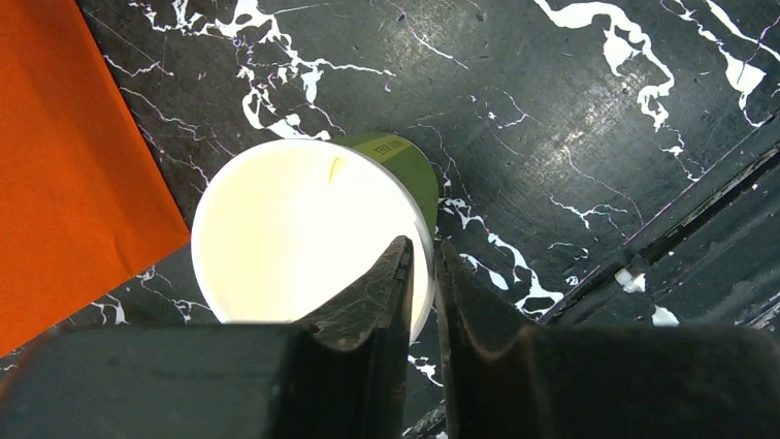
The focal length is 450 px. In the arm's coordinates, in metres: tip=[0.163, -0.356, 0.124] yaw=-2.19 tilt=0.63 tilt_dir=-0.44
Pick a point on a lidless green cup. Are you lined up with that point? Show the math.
Lidless green cup: at (307, 204)
Going straight down, the gripper lands at: (448, 180)
Gap right in the image ~ -0.057 m
Gap up in the image ~ 0.001 m
Image right, in the arm's axes = (cos(yaw), sin(yaw)) = (cos(-2.19), sin(-2.19)) = (-0.580, -0.814)
Image up, in the arm's axes = (-sin(yaw), cos(yaw)) = (0.814, -0.580)
Move = gap right * image right + gap up * image up = -0.057 * (-0.580, -0.814) + 0.001 * (0.814, -0.580) = (0.034, 0.046) m
New position = tip + move = (0.163, -0.356) + (0.034, 0.046) = (0.197, -0.310) m
Distance to move = sqrt(0.034**2 + 0.046**2) = 0.057 m
Lined up (within 0.02 m)? 0.057 >= 0.02, so no
